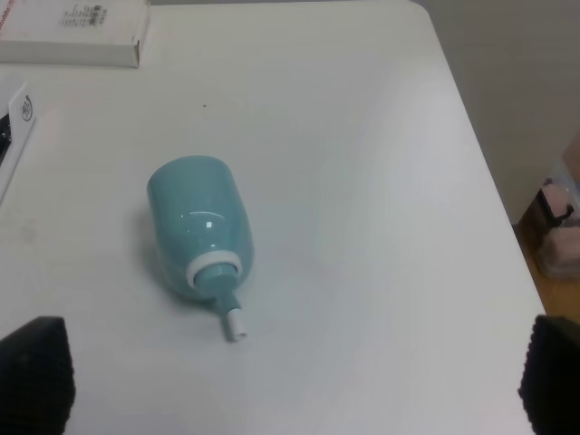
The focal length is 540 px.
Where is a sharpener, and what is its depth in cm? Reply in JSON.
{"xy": [197, 232], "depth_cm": 34.2}
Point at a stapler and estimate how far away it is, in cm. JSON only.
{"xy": [14, 136], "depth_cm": 46.8}
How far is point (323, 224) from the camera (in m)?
0.447
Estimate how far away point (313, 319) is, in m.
0.392
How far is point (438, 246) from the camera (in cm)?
43.6
